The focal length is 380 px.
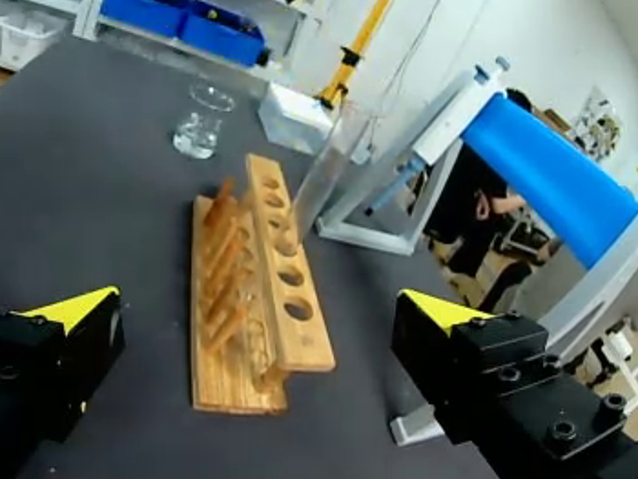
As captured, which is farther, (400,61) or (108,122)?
(400,61)

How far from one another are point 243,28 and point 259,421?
6.968 ft

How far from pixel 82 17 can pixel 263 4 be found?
44.51 inches

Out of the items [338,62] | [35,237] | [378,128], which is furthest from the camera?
[378,128]

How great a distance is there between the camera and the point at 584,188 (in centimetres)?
26.9

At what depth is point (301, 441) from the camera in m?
0.271

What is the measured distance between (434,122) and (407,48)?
8.105 ft

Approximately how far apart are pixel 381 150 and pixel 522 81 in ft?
4.990

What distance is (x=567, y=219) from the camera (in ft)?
0.901

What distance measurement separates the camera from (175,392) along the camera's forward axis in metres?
0.250

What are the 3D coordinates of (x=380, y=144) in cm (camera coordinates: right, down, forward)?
(49.7, -73.8, 298.5)

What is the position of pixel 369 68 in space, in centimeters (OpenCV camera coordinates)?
(38.2, -118.6, 251.4)

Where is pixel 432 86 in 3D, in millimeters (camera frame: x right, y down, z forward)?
(924, -1145, 2751)

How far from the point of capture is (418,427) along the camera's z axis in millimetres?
303

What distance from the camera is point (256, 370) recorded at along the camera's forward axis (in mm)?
287

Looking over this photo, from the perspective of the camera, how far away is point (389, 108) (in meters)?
2.782

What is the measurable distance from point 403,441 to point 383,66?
8.704ft

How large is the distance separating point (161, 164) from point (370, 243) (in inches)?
11.80

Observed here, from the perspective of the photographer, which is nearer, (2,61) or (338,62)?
(2,61)

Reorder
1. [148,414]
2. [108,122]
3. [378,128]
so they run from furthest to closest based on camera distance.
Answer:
1. [378,128]
2. [108,122]
3. [148,414]

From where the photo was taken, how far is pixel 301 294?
0.270 metres

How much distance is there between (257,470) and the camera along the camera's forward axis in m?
0.235

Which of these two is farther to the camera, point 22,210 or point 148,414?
point 22,210
